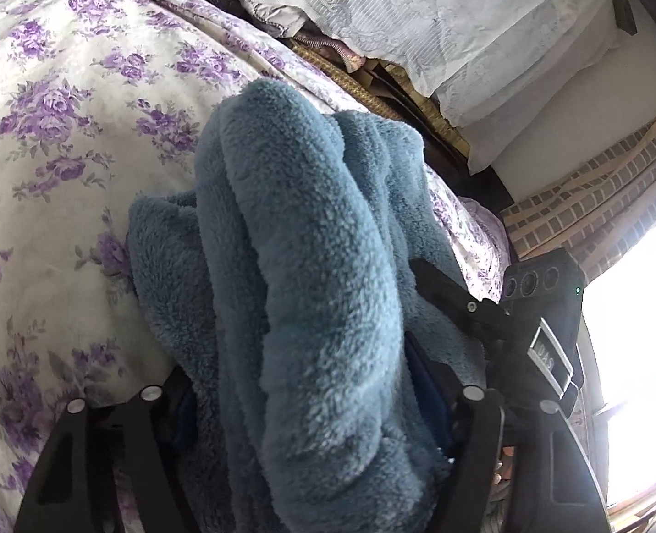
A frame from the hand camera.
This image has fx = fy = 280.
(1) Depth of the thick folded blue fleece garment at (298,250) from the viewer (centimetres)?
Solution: 6.7 cm
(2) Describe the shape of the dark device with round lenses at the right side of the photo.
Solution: Boxy, with flat sides
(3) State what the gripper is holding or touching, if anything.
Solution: The gripper is holding a bunched-up, fuzzy blue cloth.
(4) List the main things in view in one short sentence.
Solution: In view are a fuzzy blue cloth, black gripper jaws, a purple floral bed covering, white fabric, a striped, checked curtain, a bright window and another dark gripper-like device.
